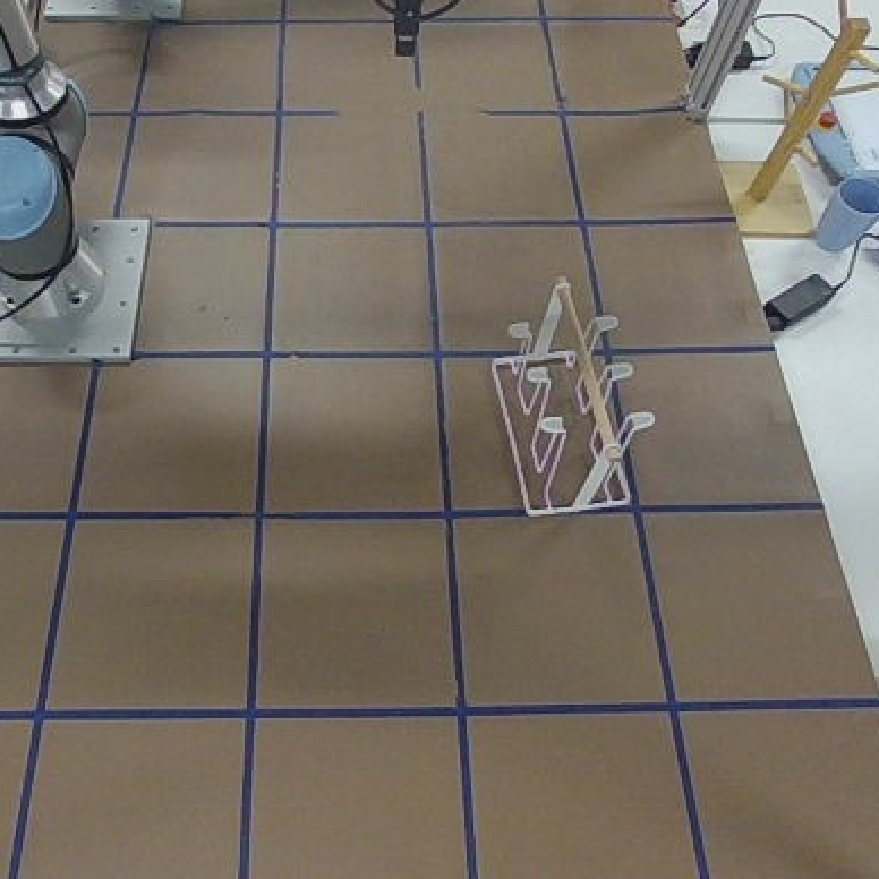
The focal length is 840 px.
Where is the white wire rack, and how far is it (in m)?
(569, 433), 1.118 m
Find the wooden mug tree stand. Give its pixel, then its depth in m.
(762, 198), 1.397 m
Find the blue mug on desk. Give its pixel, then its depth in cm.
(855, 207), 129.5 cm
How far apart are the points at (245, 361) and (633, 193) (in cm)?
66.9
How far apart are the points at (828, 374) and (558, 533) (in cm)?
53.2
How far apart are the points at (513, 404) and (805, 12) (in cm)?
115.1
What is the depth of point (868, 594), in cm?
107.9
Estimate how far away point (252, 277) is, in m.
1.249
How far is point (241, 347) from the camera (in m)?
1.185
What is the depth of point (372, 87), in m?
1.448
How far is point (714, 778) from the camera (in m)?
0.907
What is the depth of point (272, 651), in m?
0.978
